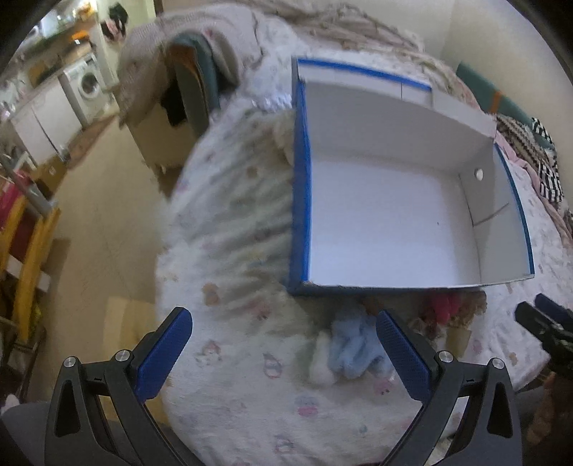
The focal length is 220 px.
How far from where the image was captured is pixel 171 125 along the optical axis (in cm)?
65.6

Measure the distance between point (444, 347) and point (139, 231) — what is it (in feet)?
3.544

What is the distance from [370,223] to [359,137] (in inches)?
5.10

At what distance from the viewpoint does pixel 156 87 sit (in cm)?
38.9

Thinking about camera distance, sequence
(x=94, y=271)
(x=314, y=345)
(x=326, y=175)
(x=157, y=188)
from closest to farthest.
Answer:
(x=314, y=345) → (x=326, y=175) → (x=94, y=271) → (x=157, y=188)

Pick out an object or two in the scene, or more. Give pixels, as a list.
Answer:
- washing machine (89, 84)
- box (301, 200)

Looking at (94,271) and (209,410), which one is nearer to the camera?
(209,410)

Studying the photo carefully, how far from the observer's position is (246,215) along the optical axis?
0.303m

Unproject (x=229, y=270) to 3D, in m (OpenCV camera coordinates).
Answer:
(-0.067, 0.032, 0.260)

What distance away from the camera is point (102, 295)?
689mm

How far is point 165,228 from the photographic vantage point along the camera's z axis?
0.296m

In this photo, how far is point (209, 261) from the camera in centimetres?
26.4

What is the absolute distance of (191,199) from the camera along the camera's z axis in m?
0.304

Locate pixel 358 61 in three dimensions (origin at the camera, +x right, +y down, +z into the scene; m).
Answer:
(0.311, -0.762, 0.650)

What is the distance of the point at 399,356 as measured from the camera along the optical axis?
7.7cm

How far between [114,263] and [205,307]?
841 mm

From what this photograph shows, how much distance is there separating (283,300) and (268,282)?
0.093 feet

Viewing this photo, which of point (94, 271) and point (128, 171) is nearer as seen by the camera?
point (94, 271)
